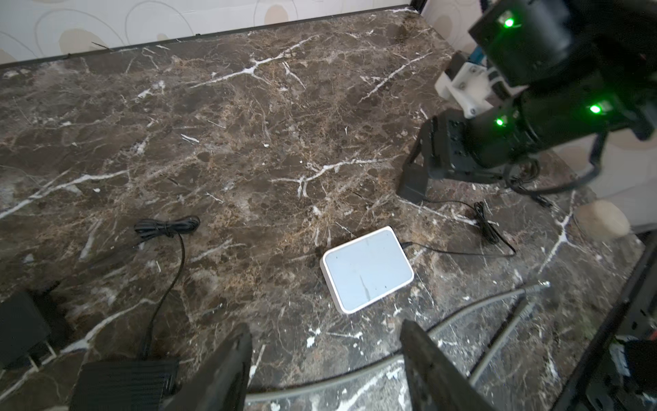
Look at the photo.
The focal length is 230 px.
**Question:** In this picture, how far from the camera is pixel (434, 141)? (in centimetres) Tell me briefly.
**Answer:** About 26.0cm from the camera.

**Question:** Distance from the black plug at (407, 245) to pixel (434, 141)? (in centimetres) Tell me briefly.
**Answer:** My estimate is 13.7cm.

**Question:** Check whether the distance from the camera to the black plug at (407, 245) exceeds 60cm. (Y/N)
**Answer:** N.

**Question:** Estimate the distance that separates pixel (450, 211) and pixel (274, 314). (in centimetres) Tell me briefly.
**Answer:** It's about 29.6cm.

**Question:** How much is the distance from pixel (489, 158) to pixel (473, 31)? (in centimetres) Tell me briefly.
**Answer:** Somewhere around 11.2cm.

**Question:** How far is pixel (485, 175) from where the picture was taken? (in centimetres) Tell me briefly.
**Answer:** It's about 25.4cm away.

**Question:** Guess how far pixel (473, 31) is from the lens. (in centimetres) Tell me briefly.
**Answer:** Approximately 18.2cm.

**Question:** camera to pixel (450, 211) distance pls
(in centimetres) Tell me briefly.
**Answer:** Depth: 36.5cm.

